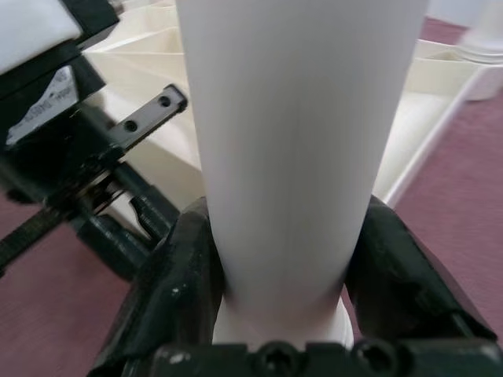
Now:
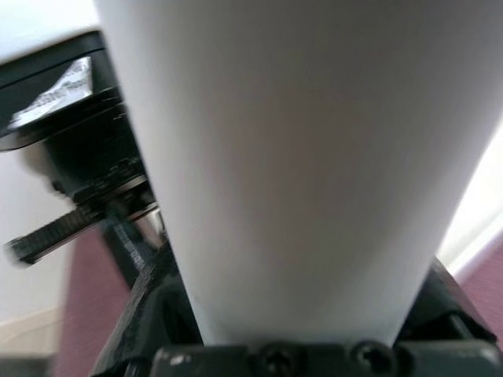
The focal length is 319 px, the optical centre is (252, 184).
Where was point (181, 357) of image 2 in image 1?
on the gripper
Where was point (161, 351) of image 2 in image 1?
on the gripper
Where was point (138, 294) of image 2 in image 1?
on the gripper
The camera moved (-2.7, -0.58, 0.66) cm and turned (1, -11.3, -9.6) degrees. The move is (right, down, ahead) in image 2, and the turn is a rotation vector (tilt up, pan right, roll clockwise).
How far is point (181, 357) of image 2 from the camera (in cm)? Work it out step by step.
Match in image 1: it moves with the camera, so can't triangulate
Depth by eye ≈ 5.6 cm
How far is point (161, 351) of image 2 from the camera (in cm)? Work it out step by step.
Match in image 1: it moves with the camera, so can't triangulate
Depth by eye ≈ 5.8 cm
